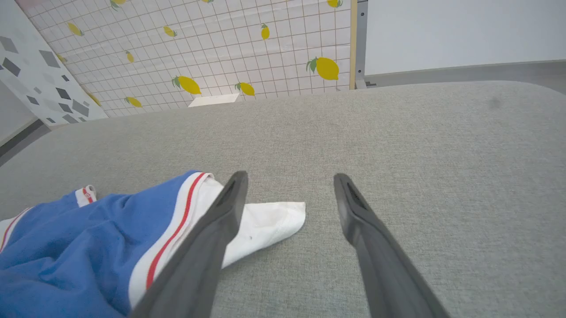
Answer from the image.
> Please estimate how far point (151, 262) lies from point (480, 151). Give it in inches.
Roughly 12.8 in in a straight line.
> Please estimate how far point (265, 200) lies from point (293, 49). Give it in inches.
Roughly 27.9 in in a straight line.
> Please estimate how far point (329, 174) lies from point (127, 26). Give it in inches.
Roughly 39.4 in in a straight line.
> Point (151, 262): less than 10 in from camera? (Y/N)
Y
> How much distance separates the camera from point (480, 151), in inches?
The depth is 8.8 in.
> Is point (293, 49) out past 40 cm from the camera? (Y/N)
Y
